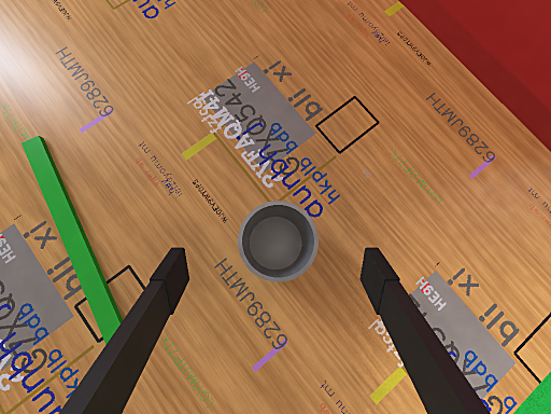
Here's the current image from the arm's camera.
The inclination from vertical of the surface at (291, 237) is 90 deg.
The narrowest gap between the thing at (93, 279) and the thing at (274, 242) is 0.136 metres.
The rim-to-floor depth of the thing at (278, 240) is 0.058 metres.
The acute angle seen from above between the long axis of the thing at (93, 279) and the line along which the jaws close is 61 deg.
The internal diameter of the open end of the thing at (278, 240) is 0.059 metres.
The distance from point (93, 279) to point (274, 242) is 0.183 metres.
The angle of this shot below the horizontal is 80 deg.
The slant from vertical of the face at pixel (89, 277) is 90 deg.
